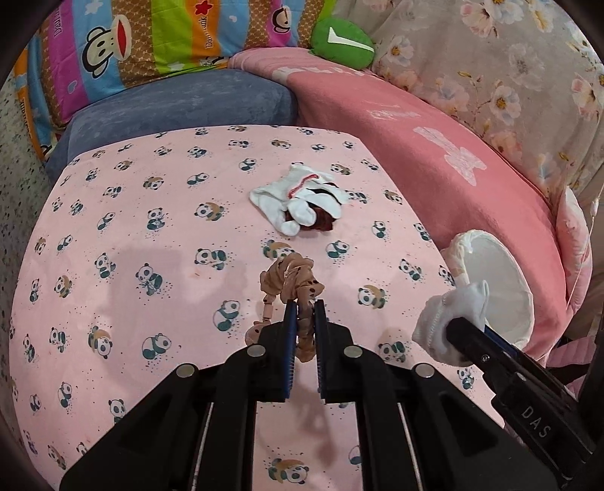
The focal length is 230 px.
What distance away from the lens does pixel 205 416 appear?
5.7 cm

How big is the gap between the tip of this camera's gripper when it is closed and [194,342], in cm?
12.3

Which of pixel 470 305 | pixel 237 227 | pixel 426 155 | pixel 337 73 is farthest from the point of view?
pixel 337 73

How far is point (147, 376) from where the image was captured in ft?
0.48

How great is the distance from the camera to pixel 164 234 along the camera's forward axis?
0.755 ft

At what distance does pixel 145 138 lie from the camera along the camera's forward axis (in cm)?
33.0

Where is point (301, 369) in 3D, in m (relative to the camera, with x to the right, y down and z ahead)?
(-0.005, 0.109, 0.188)

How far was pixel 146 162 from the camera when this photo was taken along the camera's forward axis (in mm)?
293

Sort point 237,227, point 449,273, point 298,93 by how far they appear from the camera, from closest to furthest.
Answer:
1. point 237,227
2. point 449,273
3. point 298,93

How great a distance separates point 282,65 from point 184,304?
2.705ft

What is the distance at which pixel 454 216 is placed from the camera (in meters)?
0.44

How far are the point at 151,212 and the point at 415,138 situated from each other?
0.54 meters

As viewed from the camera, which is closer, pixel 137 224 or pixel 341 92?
pixel 137 224

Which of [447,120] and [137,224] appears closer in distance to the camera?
[137,224]

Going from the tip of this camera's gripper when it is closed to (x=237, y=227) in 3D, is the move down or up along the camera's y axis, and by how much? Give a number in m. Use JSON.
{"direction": "up", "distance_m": 0.058}

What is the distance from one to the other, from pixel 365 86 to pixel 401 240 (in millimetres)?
666

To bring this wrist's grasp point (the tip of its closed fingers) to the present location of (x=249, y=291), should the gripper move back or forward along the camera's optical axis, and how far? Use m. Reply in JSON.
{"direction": "forward", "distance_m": 0.090}

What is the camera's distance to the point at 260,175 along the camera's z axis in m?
0.32

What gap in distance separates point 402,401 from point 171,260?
237 millimetres

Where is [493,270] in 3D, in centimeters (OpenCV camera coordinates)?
(41.0, 5.1, 39.0)

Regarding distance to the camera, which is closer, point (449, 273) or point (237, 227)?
point (237, 227)

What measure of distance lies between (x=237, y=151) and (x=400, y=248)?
0.29 metres

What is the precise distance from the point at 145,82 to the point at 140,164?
590mm

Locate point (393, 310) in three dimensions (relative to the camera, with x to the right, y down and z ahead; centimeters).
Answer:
(9.6, 7.1, 24.2)

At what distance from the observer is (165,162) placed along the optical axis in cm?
29.9

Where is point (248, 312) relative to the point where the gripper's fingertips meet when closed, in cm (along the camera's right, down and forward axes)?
(-5.5, 2.7, 7.7)

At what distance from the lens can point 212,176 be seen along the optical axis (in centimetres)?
29.9
